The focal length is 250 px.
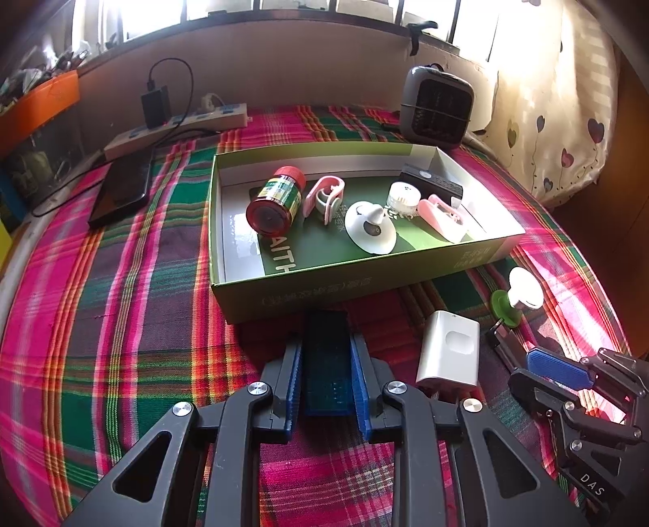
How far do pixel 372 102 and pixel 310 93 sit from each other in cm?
13.4

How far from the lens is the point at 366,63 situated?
0.356 metres

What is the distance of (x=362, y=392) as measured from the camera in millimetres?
77

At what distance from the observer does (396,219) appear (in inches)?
7.77

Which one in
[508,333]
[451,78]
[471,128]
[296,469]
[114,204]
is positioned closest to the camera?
[296,469]

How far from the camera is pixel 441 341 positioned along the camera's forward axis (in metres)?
0.114

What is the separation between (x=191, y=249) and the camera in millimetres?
162

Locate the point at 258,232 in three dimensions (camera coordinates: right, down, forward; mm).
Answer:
(-44, -30, 166)

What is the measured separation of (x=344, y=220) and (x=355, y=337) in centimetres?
10.3

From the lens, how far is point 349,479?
0.285 feet

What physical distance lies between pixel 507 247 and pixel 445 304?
0.287 ft

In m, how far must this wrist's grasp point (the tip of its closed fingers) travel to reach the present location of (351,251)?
0.066

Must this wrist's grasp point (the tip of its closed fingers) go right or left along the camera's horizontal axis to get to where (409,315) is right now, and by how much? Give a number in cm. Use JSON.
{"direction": "right", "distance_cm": 5.2}

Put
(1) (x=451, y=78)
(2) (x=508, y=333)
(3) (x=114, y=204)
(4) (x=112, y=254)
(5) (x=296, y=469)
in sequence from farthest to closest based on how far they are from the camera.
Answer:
(1) (x=451, y=78) > (3) (x=114, y=204) > (4) (x=112, y=254) > (2) (x=508, y=333) > (5) (x=296, y=469)

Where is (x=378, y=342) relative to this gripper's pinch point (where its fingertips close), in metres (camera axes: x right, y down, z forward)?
(0.031, 0.002, 0.002)

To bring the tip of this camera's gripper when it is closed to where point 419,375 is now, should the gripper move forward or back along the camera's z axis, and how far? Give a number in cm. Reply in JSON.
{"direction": "back", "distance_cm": 1.9}

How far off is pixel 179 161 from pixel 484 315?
1.133 ft

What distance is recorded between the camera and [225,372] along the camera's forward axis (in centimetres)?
11.4

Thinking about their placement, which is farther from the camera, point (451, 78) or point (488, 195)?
point (451, 78)

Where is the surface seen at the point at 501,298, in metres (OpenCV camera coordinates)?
(0.133, 0.017, 0.152)

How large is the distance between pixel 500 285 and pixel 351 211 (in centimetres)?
13.5

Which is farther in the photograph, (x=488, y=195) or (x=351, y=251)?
(x=488, y=195)

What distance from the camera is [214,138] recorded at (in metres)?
0.284

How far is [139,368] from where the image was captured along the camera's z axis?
106 mm

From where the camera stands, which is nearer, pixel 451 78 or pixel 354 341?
pixel 354 341

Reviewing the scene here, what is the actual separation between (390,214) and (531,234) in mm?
201

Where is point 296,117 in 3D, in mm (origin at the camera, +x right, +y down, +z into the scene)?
(-45, -265, 358)
